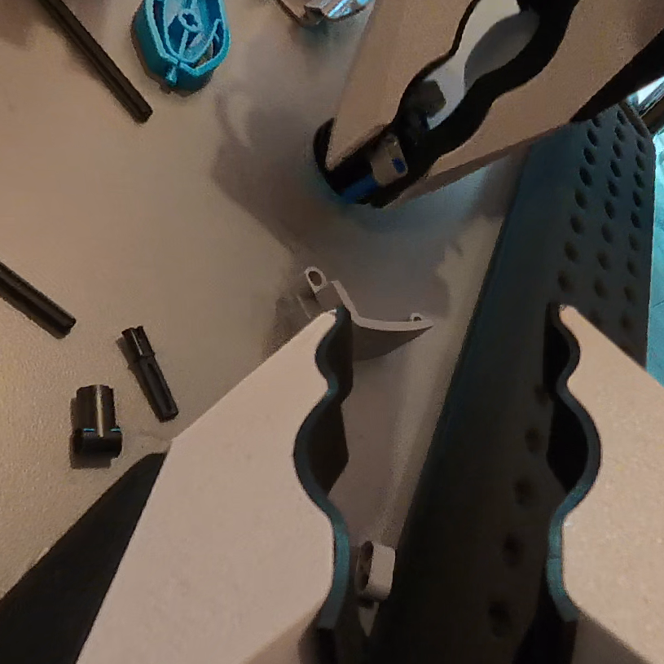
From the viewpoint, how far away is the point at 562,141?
33.5cm

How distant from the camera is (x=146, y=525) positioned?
8.5cm

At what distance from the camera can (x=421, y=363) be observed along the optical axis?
0.232 m

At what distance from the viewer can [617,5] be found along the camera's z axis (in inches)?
6.87

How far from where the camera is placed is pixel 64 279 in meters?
0.171

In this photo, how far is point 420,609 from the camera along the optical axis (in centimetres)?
17.0

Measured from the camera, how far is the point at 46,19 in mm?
201

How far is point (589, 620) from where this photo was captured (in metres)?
0.063

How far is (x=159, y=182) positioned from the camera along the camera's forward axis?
0.200m
